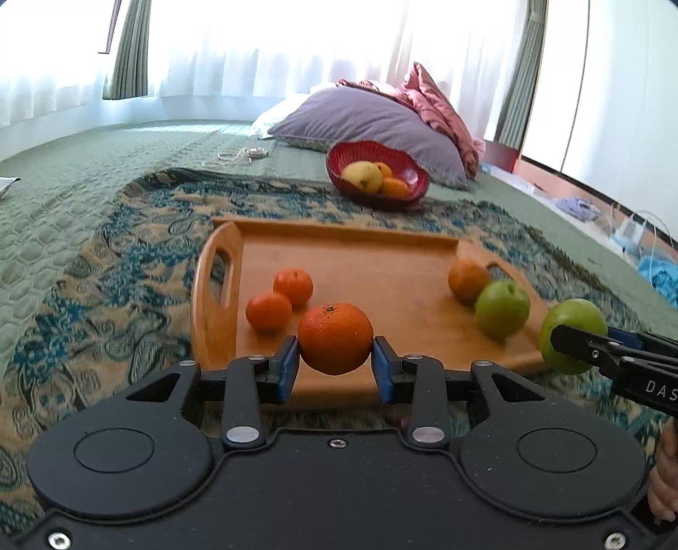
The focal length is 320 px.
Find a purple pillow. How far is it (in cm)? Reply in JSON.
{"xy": [335, 115], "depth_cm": 95.7}
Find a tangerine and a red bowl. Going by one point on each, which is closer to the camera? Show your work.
Tangerine: pixel (335, 333), depth: about 14.0 cm
Red bowl: pixel (344, 153), depth: about 64.5 cm
Compare the depths: 14.0 < 64.5
Answer: tangerine
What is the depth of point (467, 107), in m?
1.54
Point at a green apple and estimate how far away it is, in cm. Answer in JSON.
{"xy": [502, 306], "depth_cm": 26.5}
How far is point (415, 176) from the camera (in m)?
0.64
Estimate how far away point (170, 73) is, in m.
1.27
